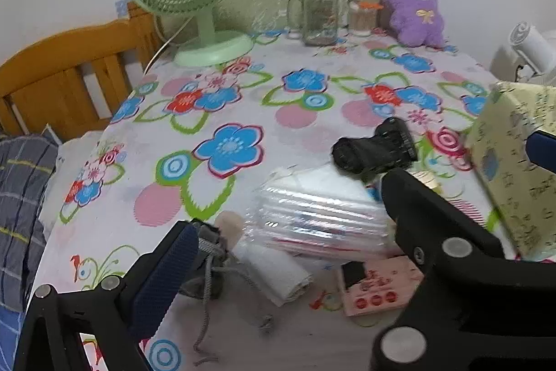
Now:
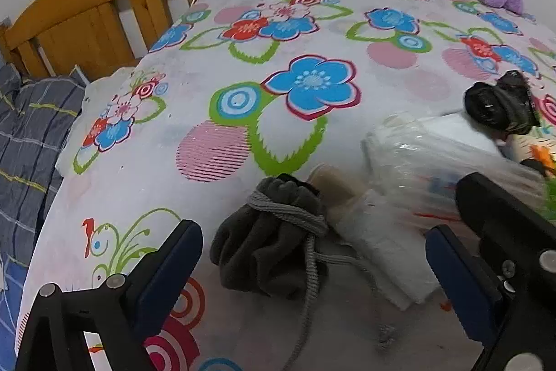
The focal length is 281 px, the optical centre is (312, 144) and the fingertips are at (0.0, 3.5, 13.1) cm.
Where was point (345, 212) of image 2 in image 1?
[236, 241]
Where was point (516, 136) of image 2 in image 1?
[382, 175]
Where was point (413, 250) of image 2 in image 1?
[280, 264]
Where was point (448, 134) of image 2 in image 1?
[312, 182]
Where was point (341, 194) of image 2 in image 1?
[234, 230]
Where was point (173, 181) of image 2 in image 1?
[132, 227]
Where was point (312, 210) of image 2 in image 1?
[210, 240]
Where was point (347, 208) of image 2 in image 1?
[237, 238]
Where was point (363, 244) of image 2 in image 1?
[248, 262]
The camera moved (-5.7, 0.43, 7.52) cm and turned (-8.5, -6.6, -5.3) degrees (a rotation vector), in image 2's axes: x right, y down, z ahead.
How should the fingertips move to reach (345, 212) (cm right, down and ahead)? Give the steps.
In image 1: (236, 241)
Lens distortion: too large to triangulate
Depth by eye ≈ 14.4 cm
Right of the camera = (x − centre x) × depth ÷ focal length = (345 − 312) × 14.4 ÷ 281 = 1.7 cm
Down from the camera = (y − centre y) × depth ÷ focal length = (212 − 144) × 14.4 ÷ 281 = 3.5 cm
From the fingertips = (right, down, depth) − fingertips = (1.7, 3.5, 14.4) − (0.0, 3.5, 13.1) = (1.7, 0.0, 1.3) cm
Between the fingers? maybe
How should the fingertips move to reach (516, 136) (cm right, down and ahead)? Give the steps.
In image 1: (382, 175)
Lens distortion: too large to triangulate
Depth by eye ≈ 16.2 cm
Right of the camera ≈ 14.6 cm
Down from the camera ≈ -0.6 cm
From the fingertips = (right, down, depth) − fingertips = (14.6, -0.6, 16.2) − (0.0, 3.5, 13.1) = (14.6, -4.1, 3.1) cm
Between the fingers? no
